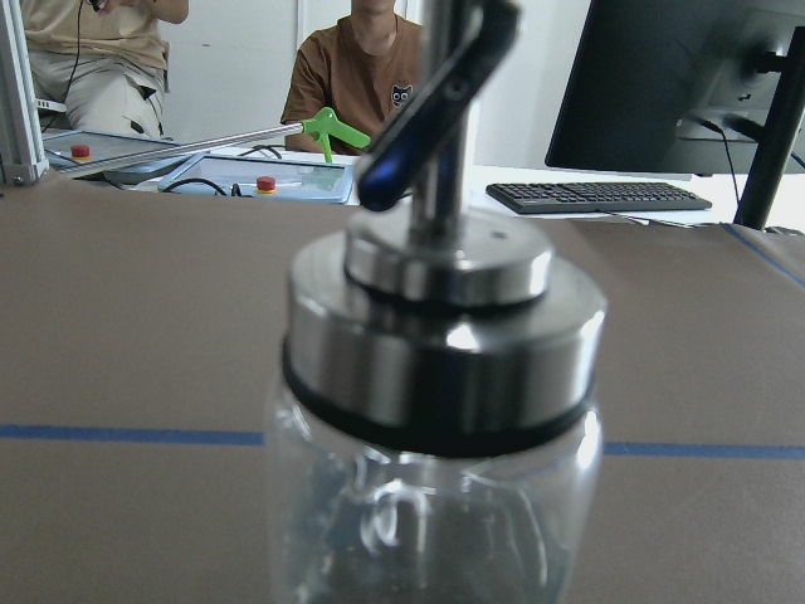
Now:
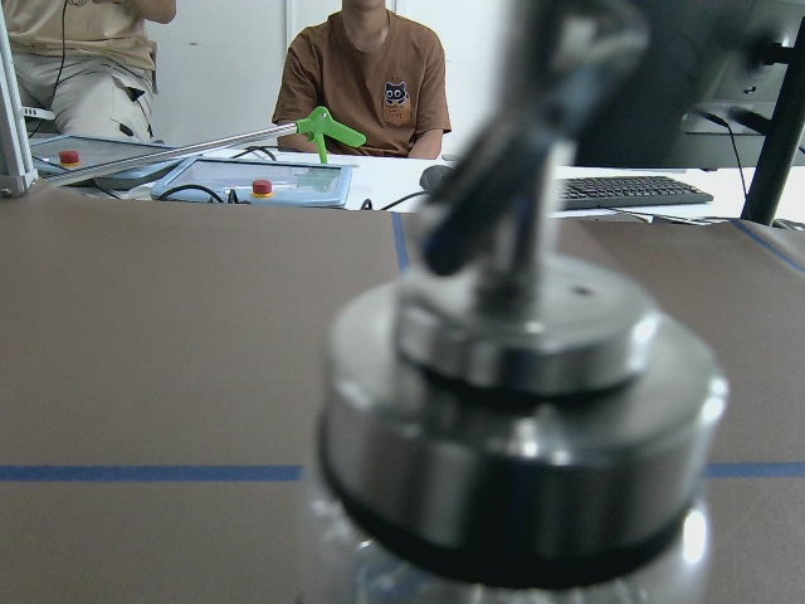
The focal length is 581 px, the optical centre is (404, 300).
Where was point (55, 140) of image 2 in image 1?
[68, 135]
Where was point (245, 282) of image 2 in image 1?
[243, 269]
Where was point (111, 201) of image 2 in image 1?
[117, 192]
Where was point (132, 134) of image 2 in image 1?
[143, 131]
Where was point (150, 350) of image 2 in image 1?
[148, 327]
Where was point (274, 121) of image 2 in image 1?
[282, 121]
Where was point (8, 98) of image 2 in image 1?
[22, 90]
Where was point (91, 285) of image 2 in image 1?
[95, 267]
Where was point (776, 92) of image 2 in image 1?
[769, 100]
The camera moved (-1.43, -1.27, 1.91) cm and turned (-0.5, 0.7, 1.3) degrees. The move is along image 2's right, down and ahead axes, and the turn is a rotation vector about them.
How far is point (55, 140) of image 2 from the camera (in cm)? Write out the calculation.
Same point in image 1: (68, 135)
Lens distortion: small
Corrected for the turn = (68, 135) rotated by (0.5, -0.7, -1.3) degrees = (54, 136)
Parallax in y = 136 − 140 = -4 px, too small to triangulate
Depth ≈ 109.8 cm
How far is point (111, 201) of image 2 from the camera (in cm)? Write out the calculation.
Same point in image 1: (117, 192)
Lens distortion: small
Corrected for the turn = (117, 192) rotated by (0.5, -0.7, -1.3) degrees = (105, 193)
Parallax in y = 193 − 201 = -8 px, too small to triangulate
Depth ≈ 59.6 cm
